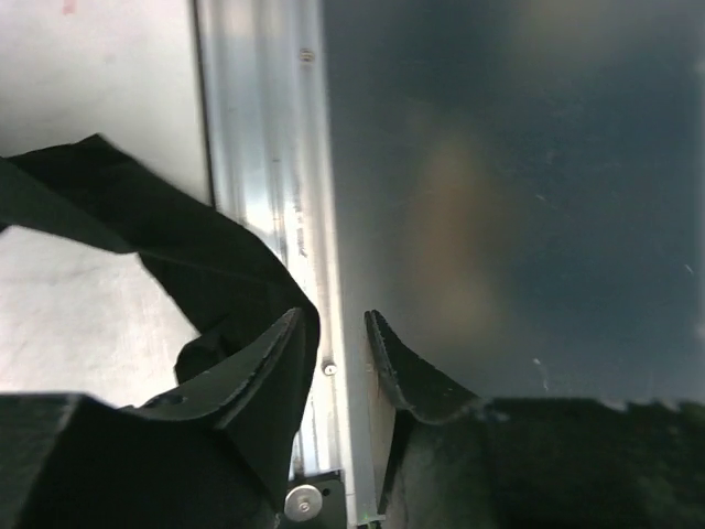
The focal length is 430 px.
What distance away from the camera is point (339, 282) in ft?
1.123

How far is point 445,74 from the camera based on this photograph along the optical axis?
35.7 cm

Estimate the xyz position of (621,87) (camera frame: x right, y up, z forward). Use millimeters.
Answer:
(254, 170, 401)

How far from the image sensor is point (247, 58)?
0.317 metres

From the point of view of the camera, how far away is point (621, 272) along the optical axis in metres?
0.411

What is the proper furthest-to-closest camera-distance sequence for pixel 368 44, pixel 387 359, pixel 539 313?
pixel 539 313, pixel 368 44, pixel 387 359

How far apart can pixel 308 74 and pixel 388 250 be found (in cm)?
14.9

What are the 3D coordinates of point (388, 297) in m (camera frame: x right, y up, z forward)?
(0.031, -0.022, 0.354)

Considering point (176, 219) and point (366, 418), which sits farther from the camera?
point (366, 418)

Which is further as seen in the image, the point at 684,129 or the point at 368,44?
the point at 684,129

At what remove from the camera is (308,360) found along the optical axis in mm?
338

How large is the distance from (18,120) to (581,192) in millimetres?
447

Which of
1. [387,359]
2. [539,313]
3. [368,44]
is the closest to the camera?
[387,359]

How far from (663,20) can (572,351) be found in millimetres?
327

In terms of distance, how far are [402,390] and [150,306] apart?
10.87 inches

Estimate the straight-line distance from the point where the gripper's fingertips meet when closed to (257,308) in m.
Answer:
0.185

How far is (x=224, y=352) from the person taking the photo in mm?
317

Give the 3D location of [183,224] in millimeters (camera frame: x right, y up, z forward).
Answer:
(-119, 32, 308)

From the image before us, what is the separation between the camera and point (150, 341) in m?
0.311

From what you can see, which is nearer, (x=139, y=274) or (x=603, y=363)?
(x=139, y=274)

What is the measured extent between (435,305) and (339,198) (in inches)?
4.71

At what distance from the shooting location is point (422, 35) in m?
0.350

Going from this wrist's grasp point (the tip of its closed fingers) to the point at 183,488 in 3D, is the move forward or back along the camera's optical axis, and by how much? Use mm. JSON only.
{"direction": "back", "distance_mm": 97}

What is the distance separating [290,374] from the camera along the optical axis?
0.115 m

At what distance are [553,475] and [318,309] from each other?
0.312 m

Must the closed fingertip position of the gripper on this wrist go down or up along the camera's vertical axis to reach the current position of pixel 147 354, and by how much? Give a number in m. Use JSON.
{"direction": "down", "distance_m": 0.044}

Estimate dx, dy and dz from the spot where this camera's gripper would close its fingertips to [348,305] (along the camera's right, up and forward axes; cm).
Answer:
(0.4, -1.2, 19.6)
